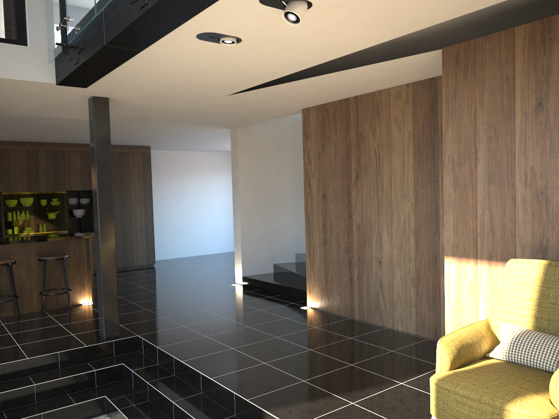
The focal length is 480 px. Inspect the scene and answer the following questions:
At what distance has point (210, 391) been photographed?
417 centimetres

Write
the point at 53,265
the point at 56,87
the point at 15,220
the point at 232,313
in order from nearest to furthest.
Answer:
the point at 56,87, the point at 232,313, the point at 53,265, the point at 15,220

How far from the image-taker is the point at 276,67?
430 centimetres

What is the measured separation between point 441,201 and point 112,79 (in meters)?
3.42

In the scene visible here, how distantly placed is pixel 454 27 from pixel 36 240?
19.0 feet

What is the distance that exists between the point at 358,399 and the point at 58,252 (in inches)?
201

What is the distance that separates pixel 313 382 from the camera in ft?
13.2

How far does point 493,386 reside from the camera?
2580mm

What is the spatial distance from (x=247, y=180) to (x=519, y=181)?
17.7ft

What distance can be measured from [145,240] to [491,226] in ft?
27.9

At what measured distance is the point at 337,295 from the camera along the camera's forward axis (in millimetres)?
6154

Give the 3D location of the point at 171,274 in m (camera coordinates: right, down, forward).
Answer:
(-2.16, 1.17, 9.66)

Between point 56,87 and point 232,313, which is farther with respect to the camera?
point 232,313

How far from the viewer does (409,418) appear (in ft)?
10.9

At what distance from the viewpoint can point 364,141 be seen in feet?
18.5

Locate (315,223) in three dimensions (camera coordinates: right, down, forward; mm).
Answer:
(474, 104, 6423)

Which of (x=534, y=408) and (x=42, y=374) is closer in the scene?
(x=534, y=408)

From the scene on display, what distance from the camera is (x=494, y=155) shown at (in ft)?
11.7

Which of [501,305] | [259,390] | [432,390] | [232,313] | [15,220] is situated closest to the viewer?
[432,390]

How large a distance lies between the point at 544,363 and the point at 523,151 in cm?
144

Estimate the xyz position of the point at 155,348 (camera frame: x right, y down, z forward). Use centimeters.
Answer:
(-131, 140, 511)

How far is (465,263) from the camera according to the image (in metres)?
3.79

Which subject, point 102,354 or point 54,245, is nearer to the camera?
point 102,354
